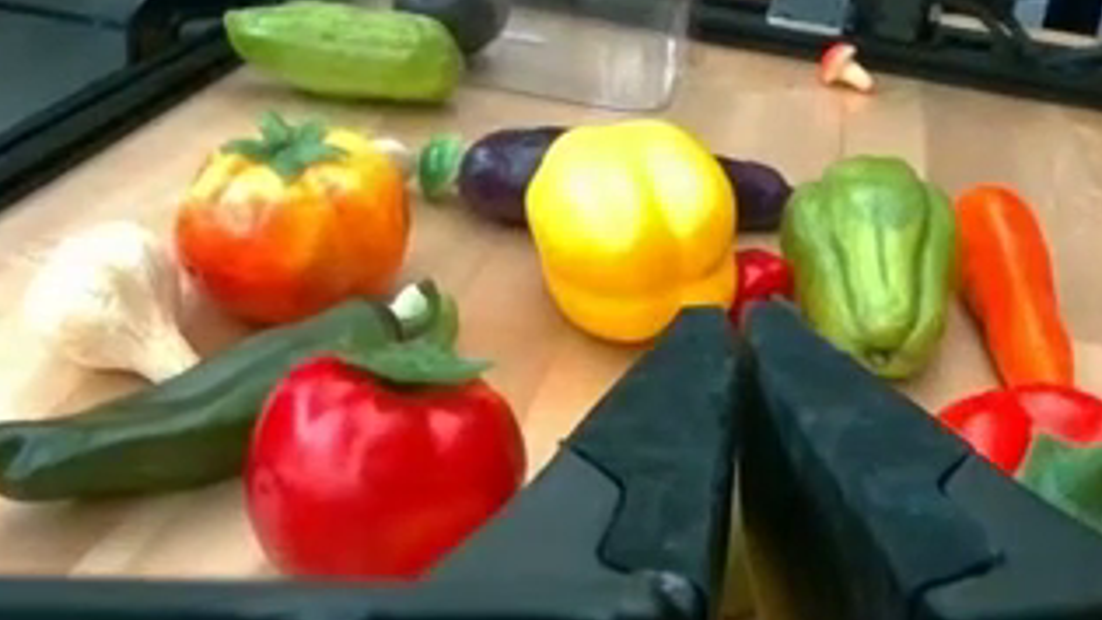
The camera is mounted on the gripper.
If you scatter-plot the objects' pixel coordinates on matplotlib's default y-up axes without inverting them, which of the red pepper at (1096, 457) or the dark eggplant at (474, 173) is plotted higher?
the red pepper

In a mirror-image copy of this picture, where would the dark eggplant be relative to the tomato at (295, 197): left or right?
left

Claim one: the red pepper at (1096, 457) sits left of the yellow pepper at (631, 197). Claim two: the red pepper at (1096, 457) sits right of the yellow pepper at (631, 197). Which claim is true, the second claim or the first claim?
the second claim

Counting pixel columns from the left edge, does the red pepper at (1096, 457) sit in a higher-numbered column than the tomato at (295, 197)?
yes

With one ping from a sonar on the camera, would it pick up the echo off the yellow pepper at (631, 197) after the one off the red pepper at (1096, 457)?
yes

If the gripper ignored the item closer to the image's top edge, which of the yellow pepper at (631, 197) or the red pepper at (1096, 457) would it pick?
the red pepper

